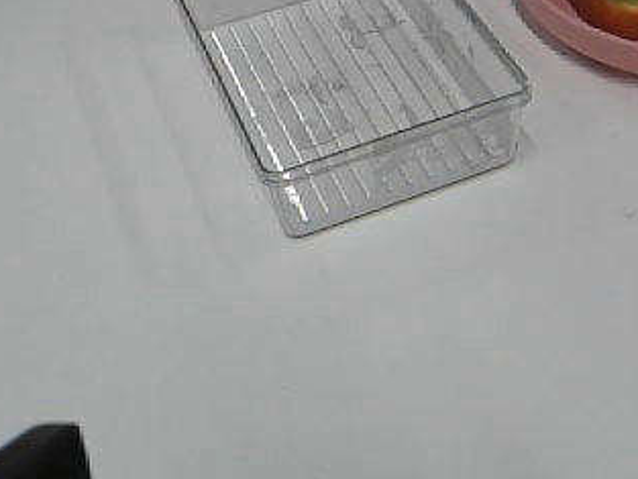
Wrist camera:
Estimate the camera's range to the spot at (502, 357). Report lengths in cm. Approximately 42 centimeters
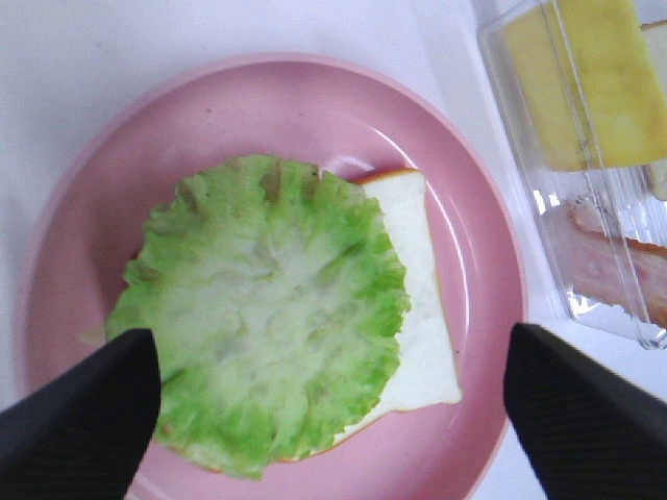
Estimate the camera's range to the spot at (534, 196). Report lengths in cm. Approximately 29 centimeters
